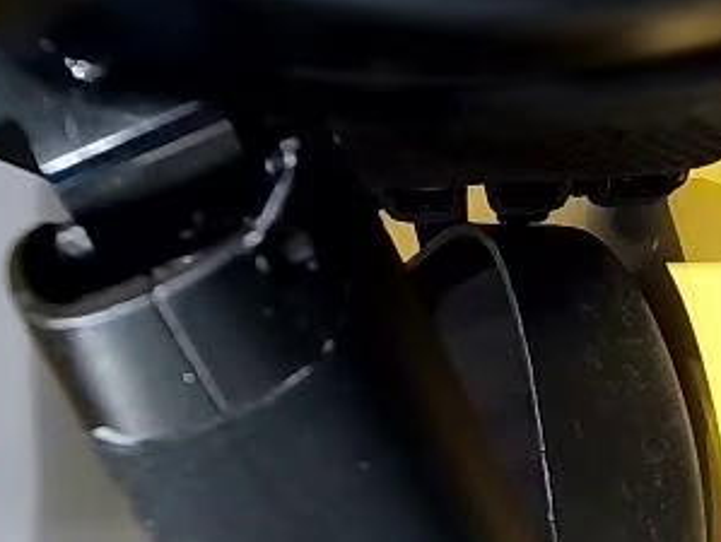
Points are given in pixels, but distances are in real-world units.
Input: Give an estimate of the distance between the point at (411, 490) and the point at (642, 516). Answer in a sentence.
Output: The estimated distance from the point at (642, 516) to the point at (411, 490) is 6.2 centimetres.
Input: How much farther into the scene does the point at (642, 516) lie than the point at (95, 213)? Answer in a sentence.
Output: Behind the point at (95, 213), at a greater camera distance, sits the point at (642, 516), by 4.4 centimetres.
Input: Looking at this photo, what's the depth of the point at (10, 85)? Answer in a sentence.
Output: The point at (10, 85) lies at roughly 6.2 centimetres from the camera.
